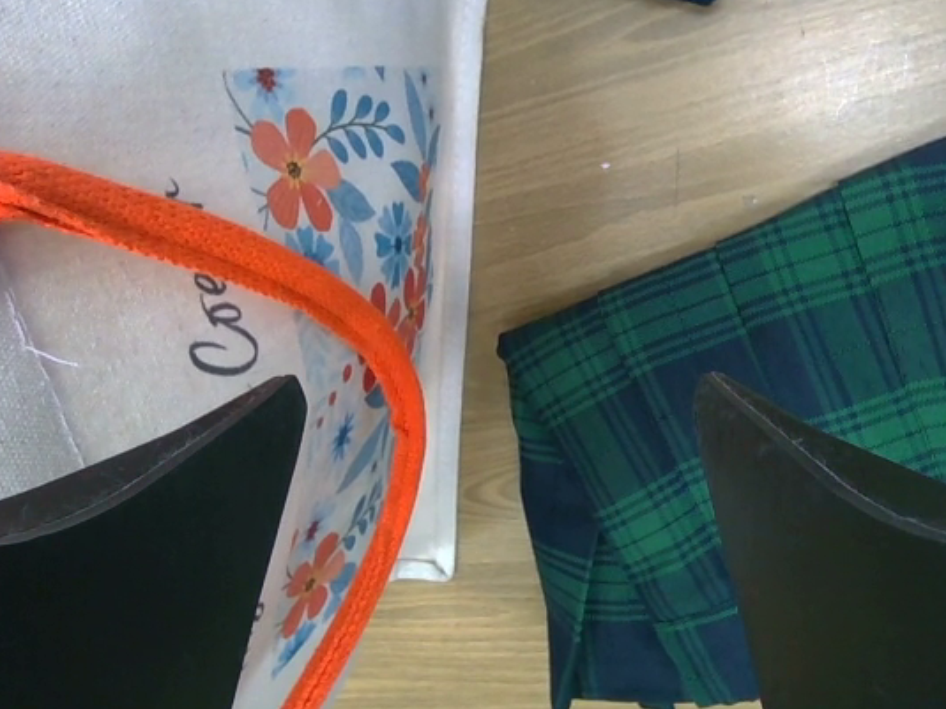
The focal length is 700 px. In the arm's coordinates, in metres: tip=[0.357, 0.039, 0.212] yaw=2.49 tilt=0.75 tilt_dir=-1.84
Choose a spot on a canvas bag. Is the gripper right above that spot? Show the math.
Canvas bag: pixel (161, 29)
Spot straight below the gripper: (641, 272)
Gap right in the picture ≈ -0.092 m
Gap up in the picture ≈ 0.083 m
Picture right, in the arm's axes = (cos(yaw), sin(yaw)) = (cos(2.49), sin(2.49)) = (-0.795, 0.606)
Picture up, in the arm's axes = (-sin(yaw), cos(yaw)) = (-0.606, -0.795)
Move = gap right · picture right + gap up · picture up = -0.092 · (-0.795, 0.606) + 0.083 · (-0.606, -0.795) = (0.023, -0.122) m
Goal = tip + move = (0.357, 0.039) + (0.023, -0.122) = (0.380, -0.083) m
Distance to move = √(0.023² + (-0.122)²) = 0.124 m
Lined up (within 0.02 m)? 0.124 ≥ 0.02, so no
